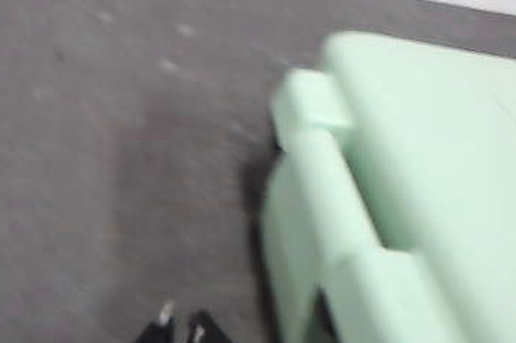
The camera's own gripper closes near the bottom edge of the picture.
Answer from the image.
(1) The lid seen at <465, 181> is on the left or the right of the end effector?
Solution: right
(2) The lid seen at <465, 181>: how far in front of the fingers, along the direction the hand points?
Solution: 115 millimetres
